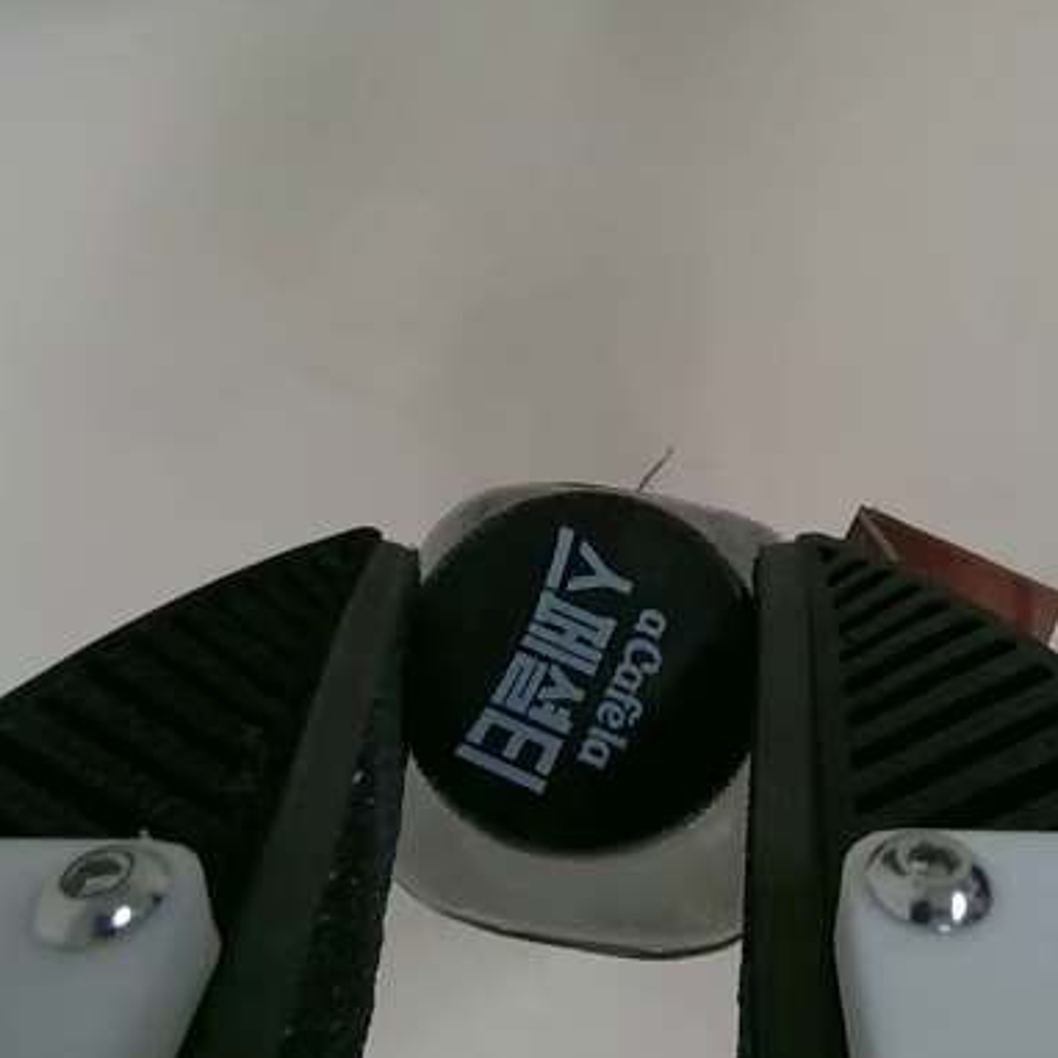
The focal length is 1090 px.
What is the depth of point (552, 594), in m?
0.11
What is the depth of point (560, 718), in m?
0.11
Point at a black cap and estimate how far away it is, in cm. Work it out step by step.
Position in the image: (580, 713)
Edges: (580, 491), (580, 851)
Size in pixels = 851 - 491 = 360 px
Actual size: about 3.7 cm
Distance = focal length * actual size / size in pixels = 1090 * 3.7 / 360 = 11.2 cm
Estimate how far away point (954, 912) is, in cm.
6.5
